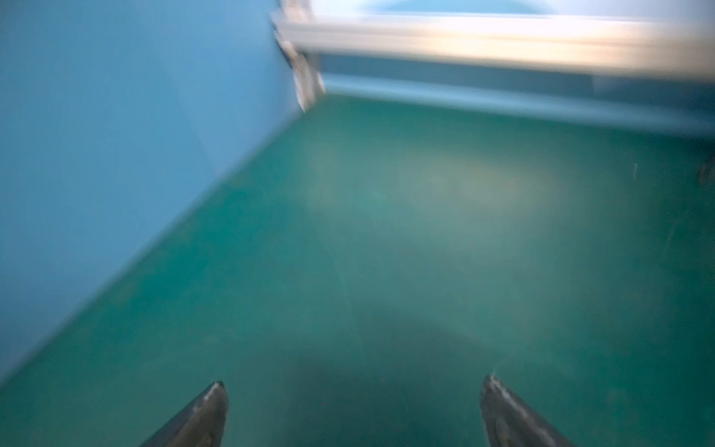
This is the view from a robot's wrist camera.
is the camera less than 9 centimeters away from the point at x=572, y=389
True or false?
False

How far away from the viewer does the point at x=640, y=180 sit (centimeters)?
Around 24.9 centimeters

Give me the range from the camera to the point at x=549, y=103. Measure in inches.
Around 13.2 inches

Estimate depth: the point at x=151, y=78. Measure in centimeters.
Around 24.3 centimeters

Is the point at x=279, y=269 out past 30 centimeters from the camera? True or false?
False

